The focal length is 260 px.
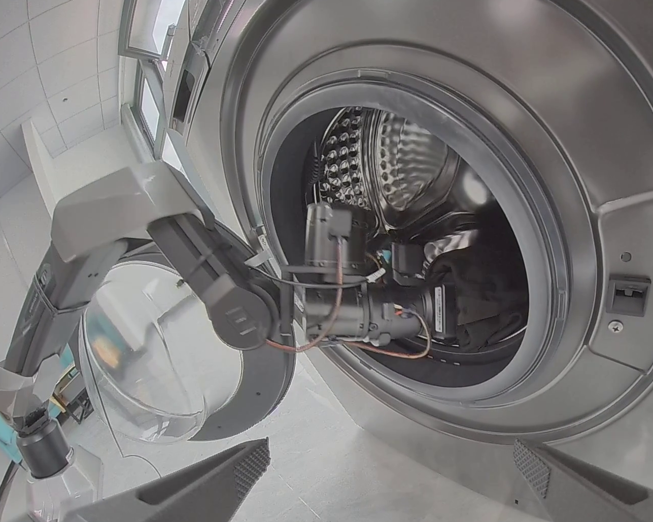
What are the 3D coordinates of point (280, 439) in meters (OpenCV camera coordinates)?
(-0.163, 0.527, 0.691)

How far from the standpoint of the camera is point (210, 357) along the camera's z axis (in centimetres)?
34.5

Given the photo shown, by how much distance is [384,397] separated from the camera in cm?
35.6

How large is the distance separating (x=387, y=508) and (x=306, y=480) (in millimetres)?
236

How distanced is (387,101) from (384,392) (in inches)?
14.08

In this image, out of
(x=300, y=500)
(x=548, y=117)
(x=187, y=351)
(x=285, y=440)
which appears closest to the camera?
(x=548, y=117)

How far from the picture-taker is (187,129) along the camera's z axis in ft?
1.232

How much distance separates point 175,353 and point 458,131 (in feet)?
1.254

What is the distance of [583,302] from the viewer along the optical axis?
0.321 feet

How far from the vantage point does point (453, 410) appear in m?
0.241

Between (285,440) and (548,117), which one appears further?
(285,440)

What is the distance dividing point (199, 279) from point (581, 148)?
0.265 metres

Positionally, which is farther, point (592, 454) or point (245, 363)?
point (245, 363)

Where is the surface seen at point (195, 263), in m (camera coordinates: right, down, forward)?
(-0.112, -0.001, 0.220)

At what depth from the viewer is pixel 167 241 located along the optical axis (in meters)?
0.217

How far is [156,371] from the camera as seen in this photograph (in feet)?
1.035

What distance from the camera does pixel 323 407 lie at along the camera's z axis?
29.18 inches

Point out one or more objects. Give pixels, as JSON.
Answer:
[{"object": "garment", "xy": [475, 291]}]
